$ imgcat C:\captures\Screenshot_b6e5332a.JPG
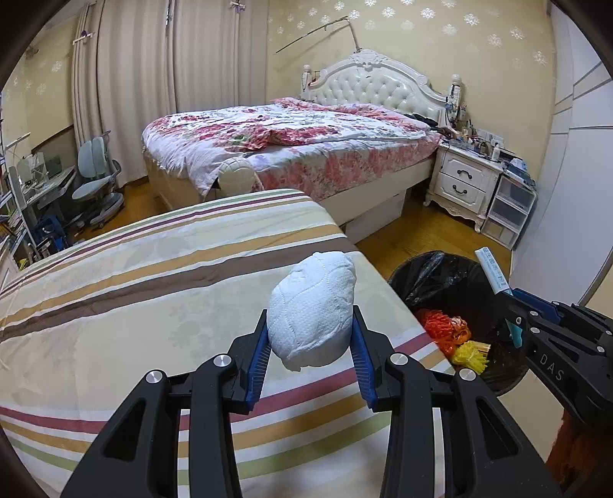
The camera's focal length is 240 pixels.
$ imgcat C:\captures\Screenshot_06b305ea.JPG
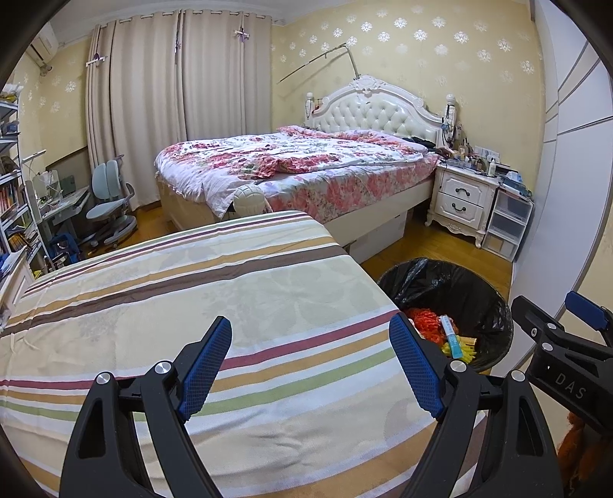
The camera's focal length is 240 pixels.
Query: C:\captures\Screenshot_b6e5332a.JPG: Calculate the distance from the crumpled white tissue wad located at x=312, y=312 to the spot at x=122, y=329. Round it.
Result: As the crow flies, the crumpled white tissue wad located at x=312, y=312 to the spot at x=122, y=329 is 20 centimetres.
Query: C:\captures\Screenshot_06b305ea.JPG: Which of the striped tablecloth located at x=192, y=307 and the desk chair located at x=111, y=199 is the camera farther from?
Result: Comparing how far the striped tablecloth located at x=192, y=307 and the desk chair located at x=111, y=199 are from the camera, the farther is the desk chair.
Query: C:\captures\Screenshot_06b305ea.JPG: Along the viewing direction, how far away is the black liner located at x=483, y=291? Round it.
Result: The distance between the camera and the black liner located at x=483, y=291 comes out to 38 centimetres.
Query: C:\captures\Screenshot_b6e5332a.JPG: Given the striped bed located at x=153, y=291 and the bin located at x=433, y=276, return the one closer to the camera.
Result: In the comparison between the striped bed located at x=153, y=291 and the bin located at x=433, y=276, the closer to the camera is the striped bed.
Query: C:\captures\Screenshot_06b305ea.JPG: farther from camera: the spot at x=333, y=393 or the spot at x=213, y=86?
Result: Of the spot at x=333, y=393 and the spot at x=213, y=86, the one with the larger depth is the spot at x=213, y=86.
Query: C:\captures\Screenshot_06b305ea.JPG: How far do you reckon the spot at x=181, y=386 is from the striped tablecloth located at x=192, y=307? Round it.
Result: The spot at x=181, y=386 and the striped tablecloth located at x=192, y=307 are 21 centimetres apart.
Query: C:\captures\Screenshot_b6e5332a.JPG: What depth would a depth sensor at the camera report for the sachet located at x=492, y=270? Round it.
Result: Measured from the camera, the sachet located at x=492, y=270 is 16 centimetres away.
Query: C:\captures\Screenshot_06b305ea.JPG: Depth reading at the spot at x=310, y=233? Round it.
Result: The spot at x=310, y=233 is at a depth of 41 centimetres.
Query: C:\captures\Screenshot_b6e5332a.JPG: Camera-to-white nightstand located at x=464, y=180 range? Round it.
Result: The estimated depth of the white nightstand located at x=464, y=180 from the camera is 142 centimetres.
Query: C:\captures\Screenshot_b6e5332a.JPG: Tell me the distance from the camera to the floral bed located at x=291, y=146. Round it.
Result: The z-distance from the camera to the floral bed located at x=291, y=146 is 70 centimetres.
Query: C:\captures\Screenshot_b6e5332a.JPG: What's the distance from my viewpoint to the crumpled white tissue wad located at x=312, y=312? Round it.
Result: The depth of the crumpled white tissue wad located at x=312, y=312 is 10 centimetres.
